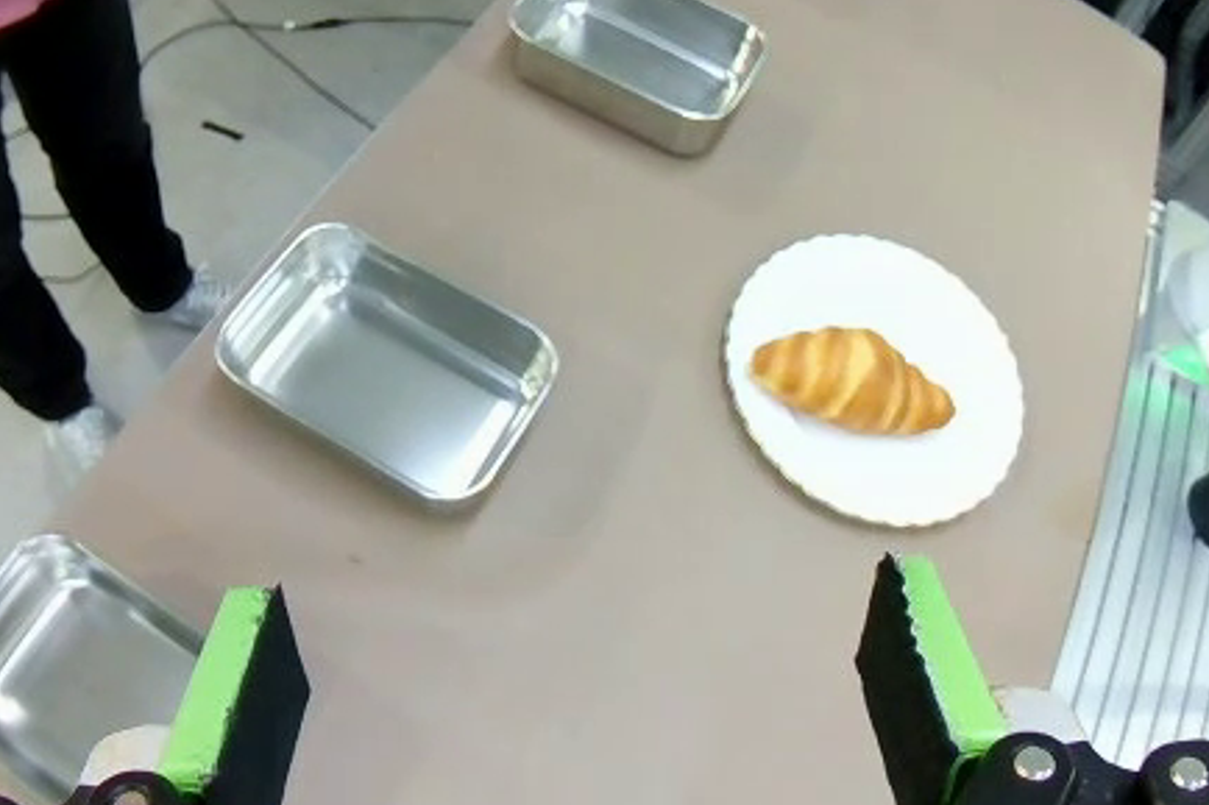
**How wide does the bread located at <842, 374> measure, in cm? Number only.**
6.6

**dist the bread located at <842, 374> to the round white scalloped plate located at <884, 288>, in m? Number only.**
0.112

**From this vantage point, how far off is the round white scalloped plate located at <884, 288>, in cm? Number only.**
69.9

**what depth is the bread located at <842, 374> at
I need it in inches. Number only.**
24.6

